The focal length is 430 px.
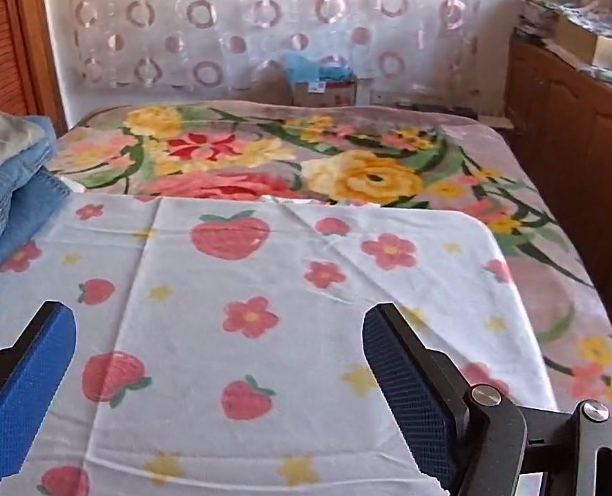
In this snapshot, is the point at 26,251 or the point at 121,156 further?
the point at 121,156

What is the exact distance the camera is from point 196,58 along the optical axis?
2084 millimetres

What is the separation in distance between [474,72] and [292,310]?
6.884ft

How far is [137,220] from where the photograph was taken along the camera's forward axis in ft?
1.79

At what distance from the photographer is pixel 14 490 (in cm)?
25.0

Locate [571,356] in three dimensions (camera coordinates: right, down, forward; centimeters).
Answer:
(50.8, 21.5, 68.6)

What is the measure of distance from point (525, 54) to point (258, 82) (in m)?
1.43

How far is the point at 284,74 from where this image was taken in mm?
2126

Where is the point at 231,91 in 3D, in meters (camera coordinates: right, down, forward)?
(-0.383, -0.837, 2.189)

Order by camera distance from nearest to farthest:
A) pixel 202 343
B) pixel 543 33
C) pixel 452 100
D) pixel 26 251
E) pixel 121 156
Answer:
pixel 202 343 < pixel 26 251 < pixel 121 156 < pixel 543 33 < pixel 452 100

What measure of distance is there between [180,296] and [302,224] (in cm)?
18.6

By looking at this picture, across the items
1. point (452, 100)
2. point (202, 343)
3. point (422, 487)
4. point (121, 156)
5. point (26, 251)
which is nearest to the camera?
point (422, 487)

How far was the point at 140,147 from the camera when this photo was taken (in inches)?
49.35

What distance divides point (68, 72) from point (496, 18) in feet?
8.03

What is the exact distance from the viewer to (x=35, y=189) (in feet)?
1.66

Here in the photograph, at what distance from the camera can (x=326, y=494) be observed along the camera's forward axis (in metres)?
0.29

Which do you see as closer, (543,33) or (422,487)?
(422,487)

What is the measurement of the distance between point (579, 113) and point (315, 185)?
3.964ft

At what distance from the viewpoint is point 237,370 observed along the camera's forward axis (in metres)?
0.38

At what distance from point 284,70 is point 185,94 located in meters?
0.57

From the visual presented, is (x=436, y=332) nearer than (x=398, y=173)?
Yes

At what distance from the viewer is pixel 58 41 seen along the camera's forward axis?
2.00m

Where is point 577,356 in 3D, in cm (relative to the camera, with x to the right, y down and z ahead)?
(52.2, 21.6, 68.6)
